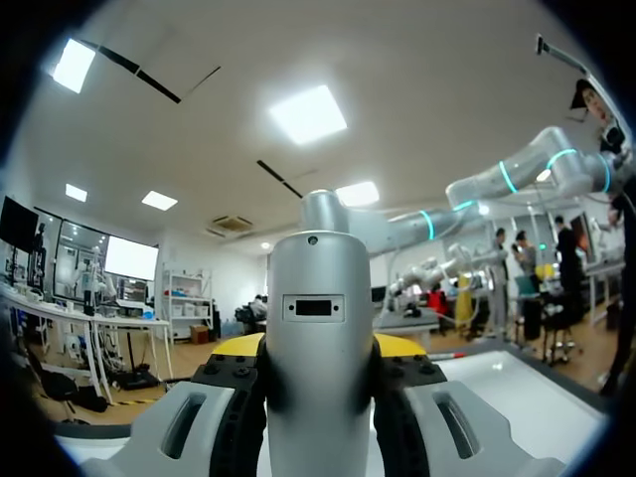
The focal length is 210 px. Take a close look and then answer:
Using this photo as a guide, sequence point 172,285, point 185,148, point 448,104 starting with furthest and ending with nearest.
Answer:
point 172,285 → point 185,148 → point 448,104

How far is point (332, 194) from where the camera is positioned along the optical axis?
464 mm

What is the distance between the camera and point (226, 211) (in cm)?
359.5

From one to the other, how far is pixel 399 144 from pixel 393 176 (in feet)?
2.30

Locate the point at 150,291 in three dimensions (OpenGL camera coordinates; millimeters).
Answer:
(-4232, -1122, -3798)

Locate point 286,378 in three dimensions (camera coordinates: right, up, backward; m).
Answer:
(-0.015, -0.054, -0.073)

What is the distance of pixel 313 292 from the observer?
8.1 cm

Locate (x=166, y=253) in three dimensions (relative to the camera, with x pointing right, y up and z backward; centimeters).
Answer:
(-350.0, -17.7, -376.7)

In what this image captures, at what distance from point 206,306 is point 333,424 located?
5144mm

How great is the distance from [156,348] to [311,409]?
161.98 inches

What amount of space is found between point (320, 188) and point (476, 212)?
284.3 cm

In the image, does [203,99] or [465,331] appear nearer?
[203,99]

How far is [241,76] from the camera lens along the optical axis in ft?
4.08

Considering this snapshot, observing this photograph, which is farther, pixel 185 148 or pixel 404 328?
pixel 185 148

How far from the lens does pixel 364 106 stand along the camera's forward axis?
1712mm

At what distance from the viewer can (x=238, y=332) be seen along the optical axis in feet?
15.47

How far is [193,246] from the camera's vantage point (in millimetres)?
4388

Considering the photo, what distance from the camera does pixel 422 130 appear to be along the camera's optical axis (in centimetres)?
196.3

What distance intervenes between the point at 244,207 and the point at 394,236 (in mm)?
3502

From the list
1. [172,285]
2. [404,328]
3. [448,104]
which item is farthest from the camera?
[172,285]

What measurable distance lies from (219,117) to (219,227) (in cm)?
297.9

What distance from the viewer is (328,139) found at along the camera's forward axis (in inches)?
85.68

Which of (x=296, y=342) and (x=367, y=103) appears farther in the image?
(x=367, y=103)
